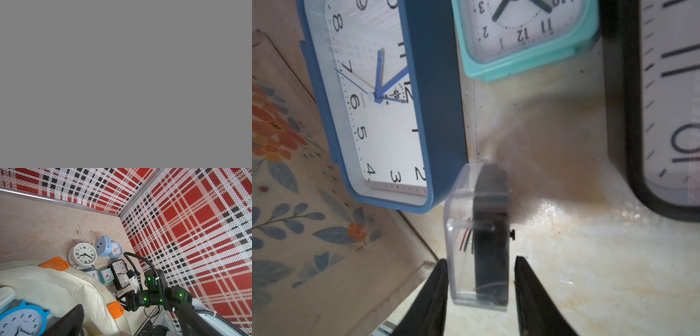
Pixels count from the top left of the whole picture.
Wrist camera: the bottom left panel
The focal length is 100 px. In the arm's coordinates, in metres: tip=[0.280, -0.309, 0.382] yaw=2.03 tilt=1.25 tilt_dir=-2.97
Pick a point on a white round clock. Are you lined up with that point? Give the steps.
White round clock: at (83, 256)
Going straight down, the gripper lands at: (57, 329)
Gap right in the picture ≈ -0.008 m, after correcting for the viewing angle (in raw pixels, the point is right of the landing spot)
Gap up in the picture ≈ 0.243 m
Picture right, in the arm's axes = (cos(yaw), sin(yaw)) = (cos(2.03), sin(2.03)) = (-0.443, 0.896)
Picture up, in the arm's axes = (-sin(yaw), cos(yaw)) = (-0.896, -0.443)
Move = gap right * picture right + gap up * picture up = -0.008 * (-0.443, 0.896) + 0.243 * (-0.896, -0.443) = (-0.214, -0.115) m
Target = tip + move = (0.280, -0.309) + (-0.214, -0.115) = (0.066, -0.424) m
Length of the move = sqrt((-0.214)^2 + (-0.115)^2) = 0.243 m
Lined up (within 0.02 m)? 0.243 >= 0.02, so no
